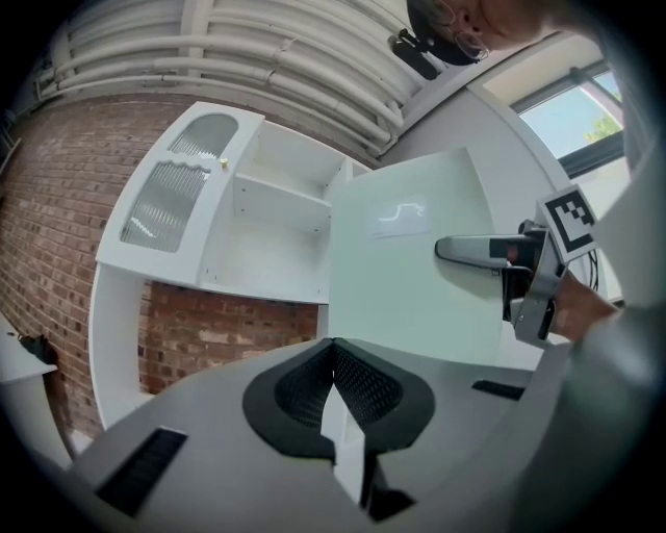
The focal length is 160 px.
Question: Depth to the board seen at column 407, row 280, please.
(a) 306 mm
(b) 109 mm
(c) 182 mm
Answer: (c)

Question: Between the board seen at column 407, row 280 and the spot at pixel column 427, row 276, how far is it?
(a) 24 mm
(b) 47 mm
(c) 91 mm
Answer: (a)

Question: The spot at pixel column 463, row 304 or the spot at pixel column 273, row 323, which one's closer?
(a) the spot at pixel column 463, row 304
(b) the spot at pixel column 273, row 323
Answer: (a)

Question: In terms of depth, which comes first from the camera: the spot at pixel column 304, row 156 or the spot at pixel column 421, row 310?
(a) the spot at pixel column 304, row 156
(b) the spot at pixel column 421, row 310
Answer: (b)

